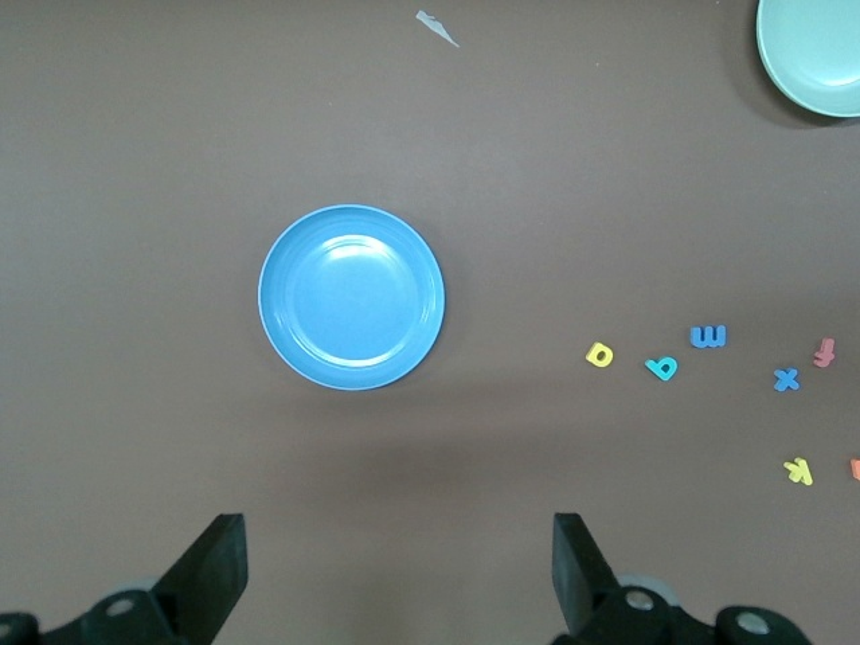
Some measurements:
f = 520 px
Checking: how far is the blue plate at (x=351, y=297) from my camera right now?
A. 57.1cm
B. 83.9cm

A

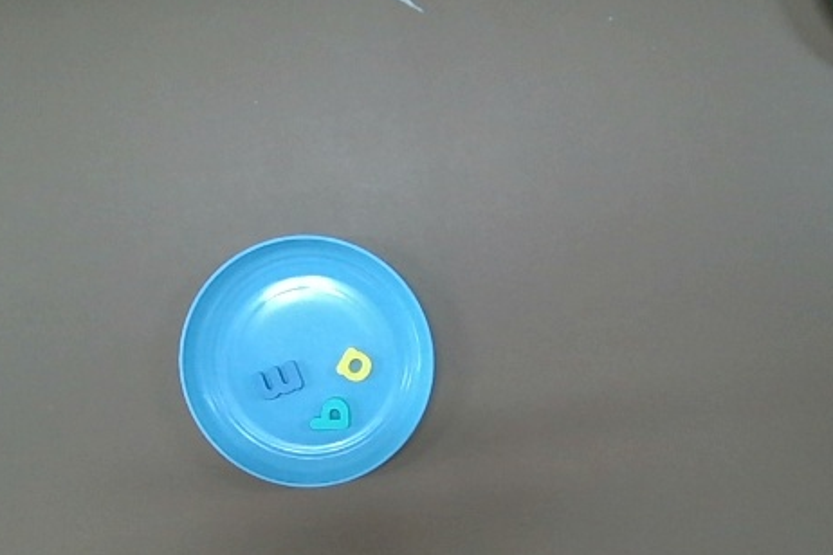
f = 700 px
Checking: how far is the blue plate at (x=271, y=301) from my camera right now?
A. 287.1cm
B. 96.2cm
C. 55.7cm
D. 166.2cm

C

